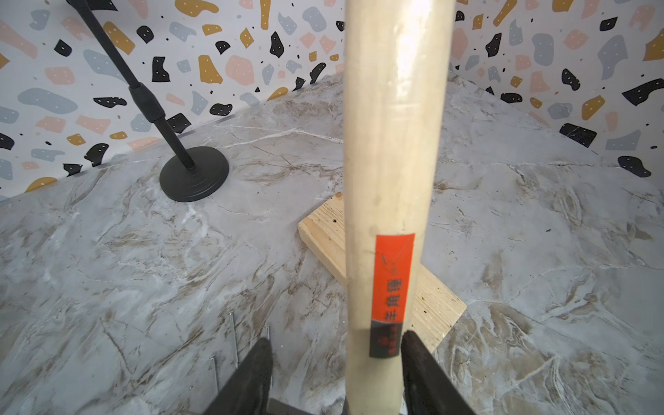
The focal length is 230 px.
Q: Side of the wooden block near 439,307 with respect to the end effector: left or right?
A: The answer is right.
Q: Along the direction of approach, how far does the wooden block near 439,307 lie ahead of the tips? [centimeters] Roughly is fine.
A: The wooden block near 439,307 is 11cm ahead.
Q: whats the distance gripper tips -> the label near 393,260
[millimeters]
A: About 43mm from the label near 393,260.
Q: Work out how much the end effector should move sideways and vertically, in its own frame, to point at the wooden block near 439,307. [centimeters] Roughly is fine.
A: Shift 12cm right and 10cm down.
